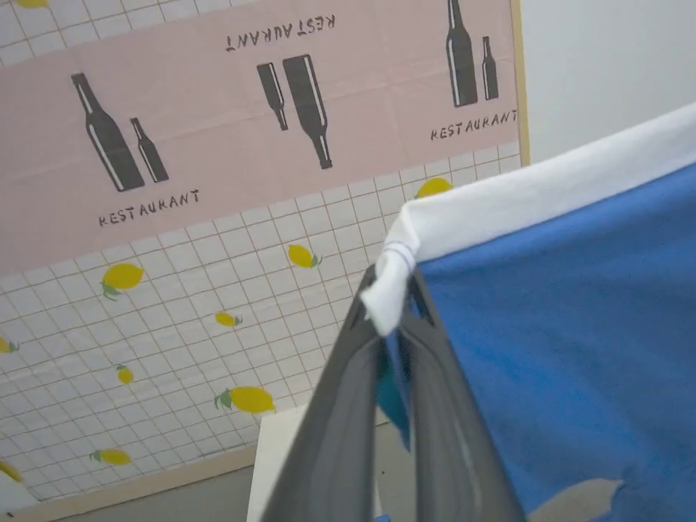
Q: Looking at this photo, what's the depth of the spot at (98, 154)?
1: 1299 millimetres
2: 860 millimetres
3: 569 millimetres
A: 3: 569 millimetres
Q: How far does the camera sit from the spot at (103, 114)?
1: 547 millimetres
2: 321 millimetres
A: 1: 547 millimetres
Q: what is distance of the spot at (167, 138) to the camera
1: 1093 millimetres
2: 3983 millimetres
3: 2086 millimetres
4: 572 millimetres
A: 4: 572 millimetres
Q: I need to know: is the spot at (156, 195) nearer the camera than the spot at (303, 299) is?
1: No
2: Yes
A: 2: Yes
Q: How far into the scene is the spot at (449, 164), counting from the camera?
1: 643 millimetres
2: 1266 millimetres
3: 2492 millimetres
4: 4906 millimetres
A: 1: 643 millimetres
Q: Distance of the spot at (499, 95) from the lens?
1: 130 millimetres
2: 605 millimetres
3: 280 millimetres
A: 2: 605 millimetres
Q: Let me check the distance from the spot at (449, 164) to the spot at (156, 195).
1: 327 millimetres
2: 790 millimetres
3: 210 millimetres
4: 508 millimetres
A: 4: 508 millimetres
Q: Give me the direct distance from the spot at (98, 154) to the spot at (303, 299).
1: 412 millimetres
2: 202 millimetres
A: 1: 412 millimetres
